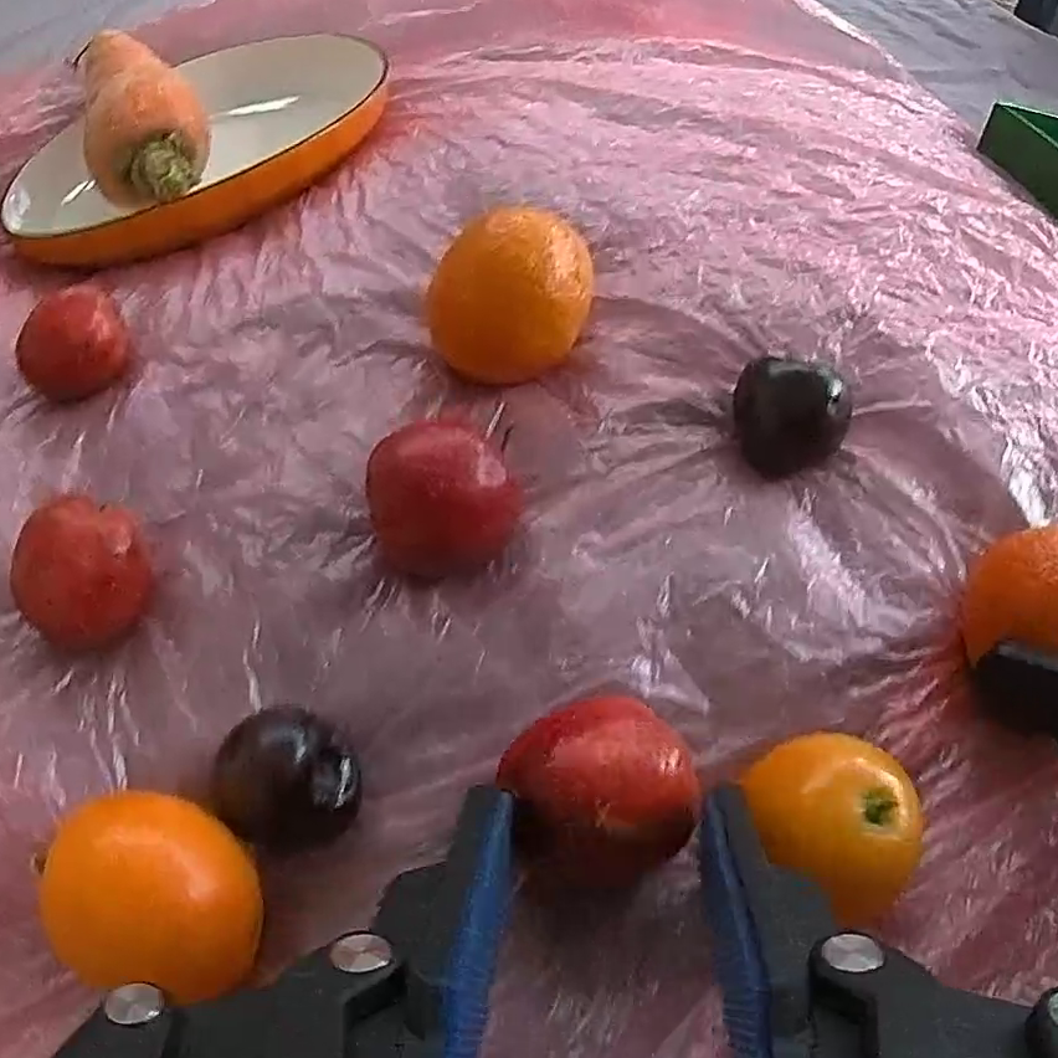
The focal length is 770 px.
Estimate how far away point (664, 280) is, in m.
0.194
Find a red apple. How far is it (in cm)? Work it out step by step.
Pixel: (602, 787)
Edges: (555, 710), (646, 870)
Size in pixels = sqrt((646 - 555)**2 + (870 - 710)**2) = 184 px
Physical size ~ 3.1 cm
Depth = focal length * physical size / size in pixels = 770 * 3.1 / 184 = 13.0 cm
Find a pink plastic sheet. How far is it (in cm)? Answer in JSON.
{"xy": [720, 148], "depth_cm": 23.5}
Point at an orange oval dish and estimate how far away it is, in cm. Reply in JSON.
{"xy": [298, 148], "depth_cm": 20.5}
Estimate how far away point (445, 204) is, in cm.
20.7
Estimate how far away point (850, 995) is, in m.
0.070
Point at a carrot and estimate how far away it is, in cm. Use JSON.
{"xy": [143, 117], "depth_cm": 18.2}
